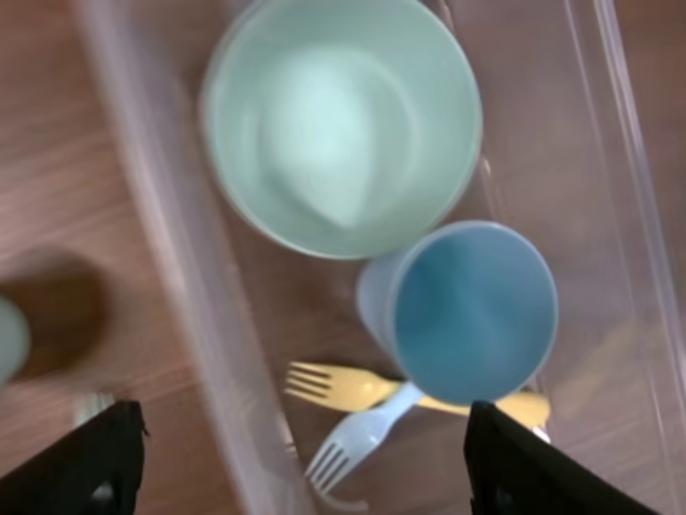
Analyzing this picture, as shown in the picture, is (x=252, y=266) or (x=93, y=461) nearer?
(x=93, y=461)

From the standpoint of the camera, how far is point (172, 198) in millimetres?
252

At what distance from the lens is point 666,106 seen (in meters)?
0.290

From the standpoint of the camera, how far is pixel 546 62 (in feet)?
0.910

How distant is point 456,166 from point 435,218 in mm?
26

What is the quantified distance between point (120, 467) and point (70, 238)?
8.03 inches

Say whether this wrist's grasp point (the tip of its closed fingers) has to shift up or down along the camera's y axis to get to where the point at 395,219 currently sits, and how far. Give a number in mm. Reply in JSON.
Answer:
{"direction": "up", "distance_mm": 52}

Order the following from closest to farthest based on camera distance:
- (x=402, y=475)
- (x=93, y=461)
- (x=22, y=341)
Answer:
1. (x=93, y=461)
2. (x=22, y=341)
3. (x=402, y=475)

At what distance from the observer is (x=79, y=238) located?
24.7cm

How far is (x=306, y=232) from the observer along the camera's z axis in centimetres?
21.7

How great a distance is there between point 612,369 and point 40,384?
34.4 cm

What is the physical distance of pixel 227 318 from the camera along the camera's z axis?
26.3cm

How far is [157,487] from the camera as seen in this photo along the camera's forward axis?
0.265m

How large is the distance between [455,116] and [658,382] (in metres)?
0.225

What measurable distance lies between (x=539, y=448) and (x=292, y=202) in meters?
0.183

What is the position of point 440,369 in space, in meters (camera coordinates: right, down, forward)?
(0.043, 0.049, 0.208)

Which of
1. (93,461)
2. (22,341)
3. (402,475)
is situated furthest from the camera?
(402,475)

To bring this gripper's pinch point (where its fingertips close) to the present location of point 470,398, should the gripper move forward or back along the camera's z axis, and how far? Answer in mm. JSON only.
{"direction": "forward", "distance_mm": 97}

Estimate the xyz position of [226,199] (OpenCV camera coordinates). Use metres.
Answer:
(-0.066, -0.033, 0.257)

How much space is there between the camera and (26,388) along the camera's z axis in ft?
0.817

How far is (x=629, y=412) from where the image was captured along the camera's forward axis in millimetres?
305

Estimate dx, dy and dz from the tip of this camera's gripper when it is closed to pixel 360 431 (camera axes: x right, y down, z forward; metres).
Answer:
(0.018, 0.066, 0.173)

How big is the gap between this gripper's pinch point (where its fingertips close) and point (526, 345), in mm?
137

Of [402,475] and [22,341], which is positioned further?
[402,475]

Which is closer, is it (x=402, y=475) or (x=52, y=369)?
(x=52, y=369)

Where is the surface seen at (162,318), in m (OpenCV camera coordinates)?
(-0.103, 0.035, 0.257)

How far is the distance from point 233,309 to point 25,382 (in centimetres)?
12.6
